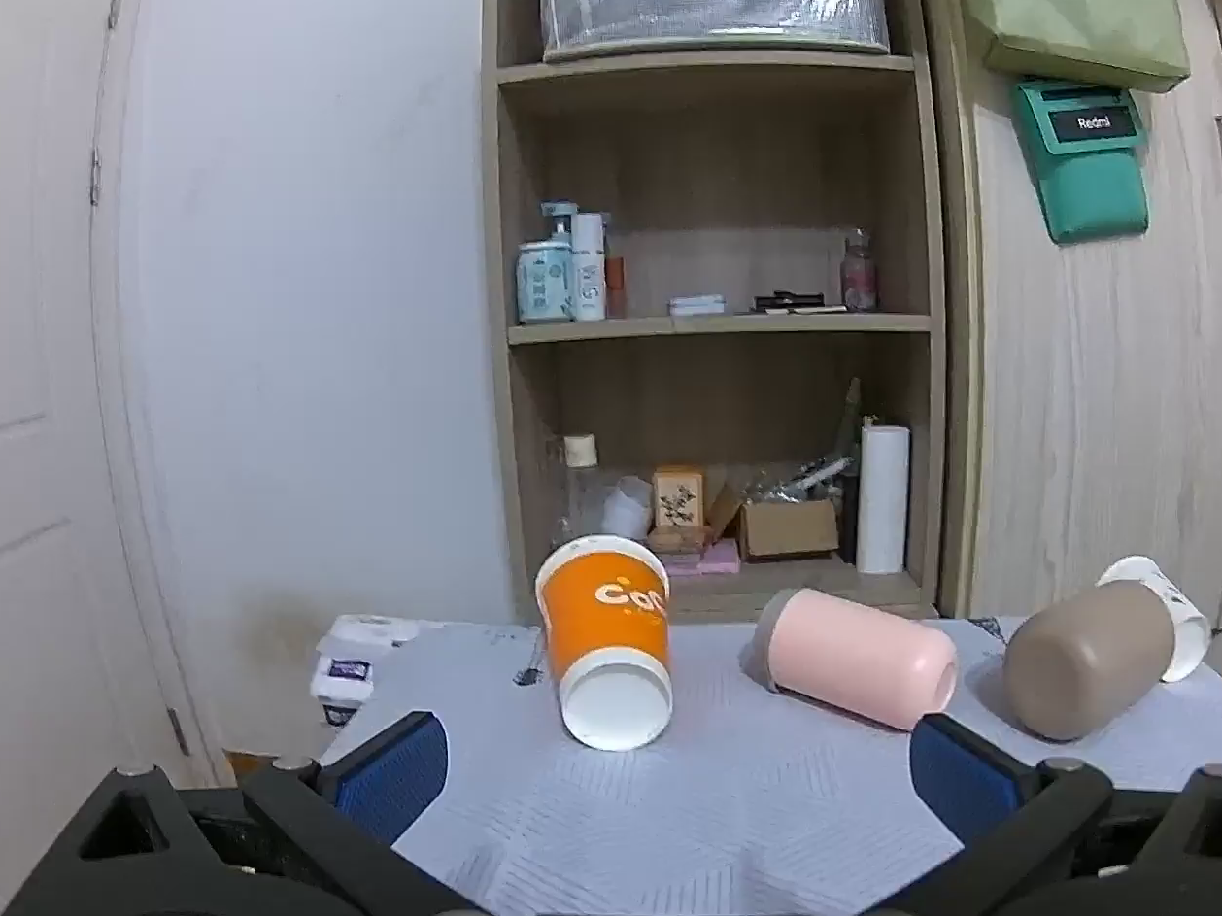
the way the pink cup @ (858, 658) has to move sideways to be horizontally centred in the shot: left.
In image terms, the vertical direction the white patterned cloth @ (766, 802) must move to reach the orange paper cup @ (604, 593) is up.
The direction the white paper cup @ (1193, 631) must move sideways to be horizontally centred in the image is left.
To place the orange paper cup @ (604, 593) at the white paper cup @ (1193, 631), the robot would have to move it horizontally to the right in the image.
Vertical direction in the photo, the white patterned cloth @ (766, 802) to the white paper cup @ (1193, 631): up.
In camera directions, the white patterned cloth @ (766, 802) must be moved to the pink cup @ (858, 658) by 5.8 centimetres right, 6.4 centimetres up and 5.5 centimetres forward.
